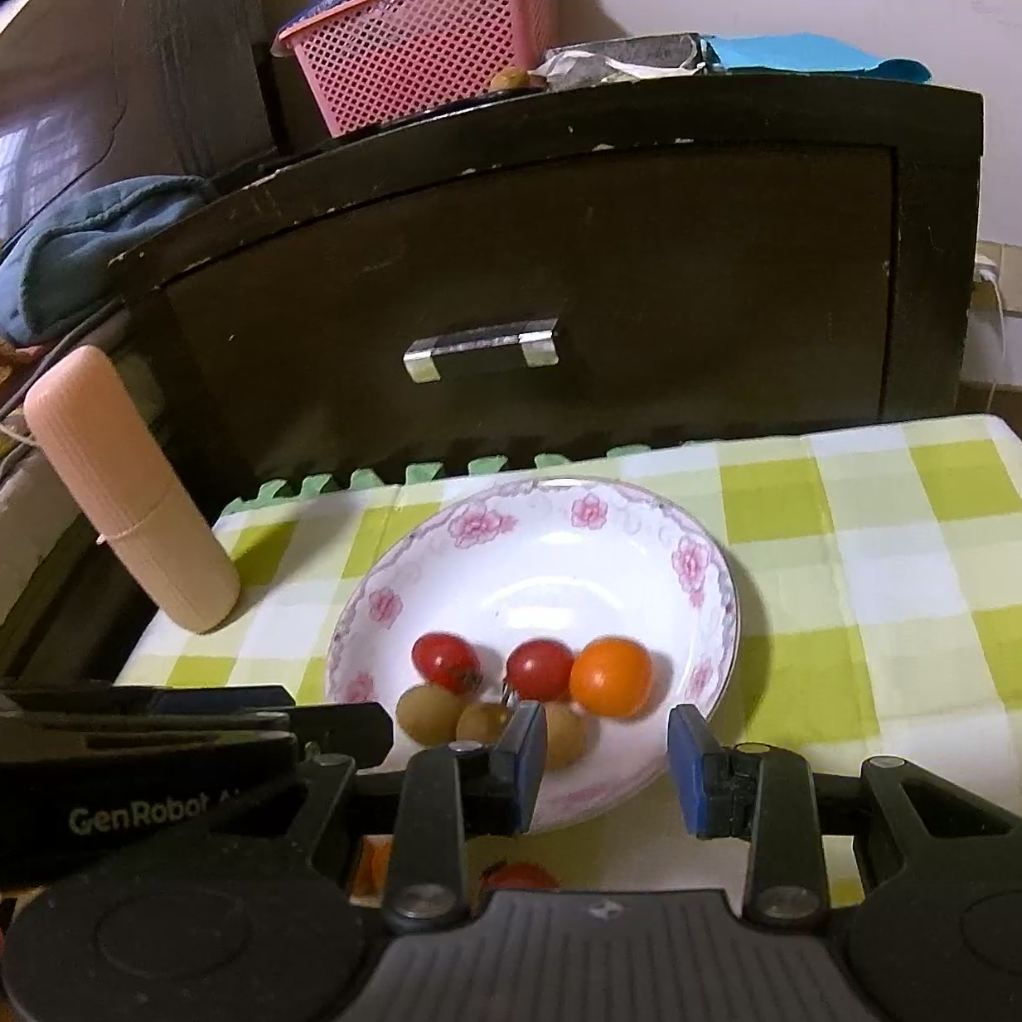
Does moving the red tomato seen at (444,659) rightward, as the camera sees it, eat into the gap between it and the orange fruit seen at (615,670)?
yes
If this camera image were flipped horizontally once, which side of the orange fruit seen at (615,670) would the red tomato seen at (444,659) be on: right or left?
right
